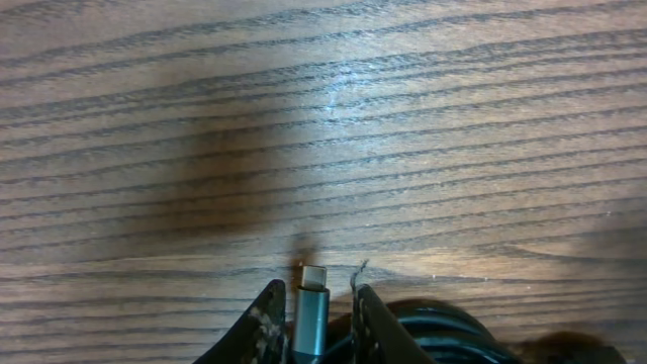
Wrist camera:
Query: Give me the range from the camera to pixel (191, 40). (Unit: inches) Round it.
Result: 4 inches.
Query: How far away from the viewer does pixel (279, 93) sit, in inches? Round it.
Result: 4 inches.
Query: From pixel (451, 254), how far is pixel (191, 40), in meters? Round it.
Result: 0.12 meters.
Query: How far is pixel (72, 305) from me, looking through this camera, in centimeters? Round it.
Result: 11 centimeters.
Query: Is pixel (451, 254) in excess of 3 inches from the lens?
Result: Yes.
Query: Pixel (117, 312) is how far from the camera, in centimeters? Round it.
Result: 12 centimeters.
